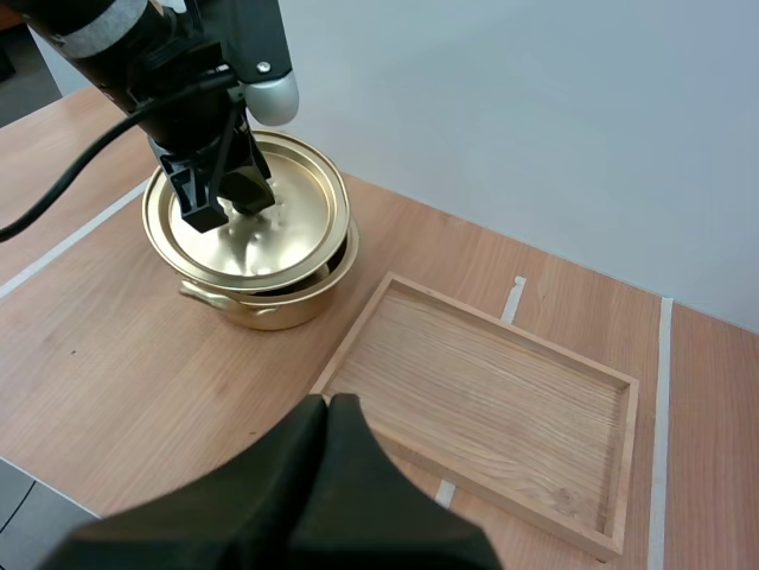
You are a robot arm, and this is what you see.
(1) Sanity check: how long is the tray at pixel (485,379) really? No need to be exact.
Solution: around 257 millimetres
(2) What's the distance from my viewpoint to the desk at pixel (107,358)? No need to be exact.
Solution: around 398 millimetres
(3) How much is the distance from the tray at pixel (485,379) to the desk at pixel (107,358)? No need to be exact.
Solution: around 336 millimetres
